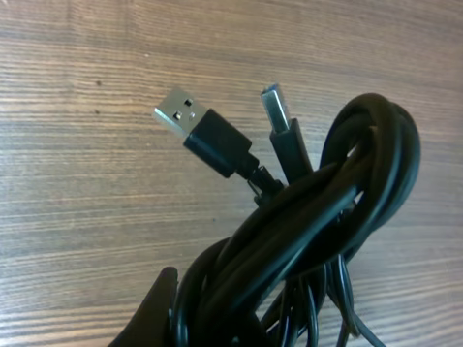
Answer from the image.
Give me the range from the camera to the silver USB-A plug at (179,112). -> around 4.2 in
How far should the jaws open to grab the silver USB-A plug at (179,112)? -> around 0.5 in
